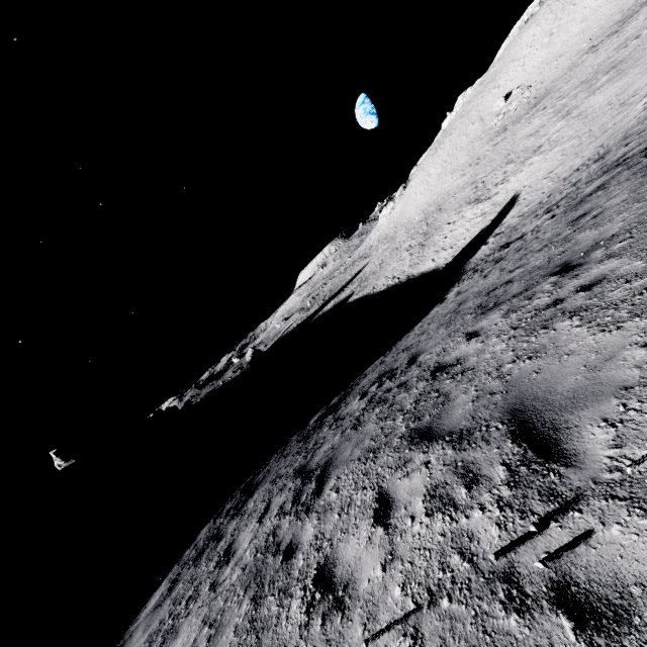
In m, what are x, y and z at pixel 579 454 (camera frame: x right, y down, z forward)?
(1.96, 1.00, 2.48)

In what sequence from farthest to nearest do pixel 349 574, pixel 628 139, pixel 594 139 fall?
pixel 594 139 → pixel 628 139 → pixel 349 574

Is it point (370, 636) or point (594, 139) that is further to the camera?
point (594, 139)

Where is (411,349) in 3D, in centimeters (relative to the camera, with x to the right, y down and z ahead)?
(294, 86, 1073)

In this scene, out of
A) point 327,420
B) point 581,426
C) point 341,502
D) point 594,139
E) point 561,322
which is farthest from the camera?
point 594,139

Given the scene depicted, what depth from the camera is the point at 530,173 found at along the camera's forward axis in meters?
29.0

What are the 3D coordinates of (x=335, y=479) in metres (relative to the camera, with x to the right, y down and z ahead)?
(0.20, 2.70, 5.59)

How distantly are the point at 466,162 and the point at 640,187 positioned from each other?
58.4 meters

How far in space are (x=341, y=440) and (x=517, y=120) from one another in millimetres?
56814

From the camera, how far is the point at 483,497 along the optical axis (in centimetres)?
286

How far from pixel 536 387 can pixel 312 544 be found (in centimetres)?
357

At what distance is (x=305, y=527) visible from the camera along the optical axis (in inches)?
200

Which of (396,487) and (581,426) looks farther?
(396,487)

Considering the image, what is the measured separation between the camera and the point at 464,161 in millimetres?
57125

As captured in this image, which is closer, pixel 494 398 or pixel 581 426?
pixel 581 426

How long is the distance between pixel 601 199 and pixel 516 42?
7568 centimetres

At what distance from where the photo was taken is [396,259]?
50875 mm

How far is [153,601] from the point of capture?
7.28m

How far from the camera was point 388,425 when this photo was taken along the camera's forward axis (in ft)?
19.4

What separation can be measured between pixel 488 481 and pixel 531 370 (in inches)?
64.7

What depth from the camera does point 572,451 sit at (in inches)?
100

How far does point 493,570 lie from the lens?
7.58ft

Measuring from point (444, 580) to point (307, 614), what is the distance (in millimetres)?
1840
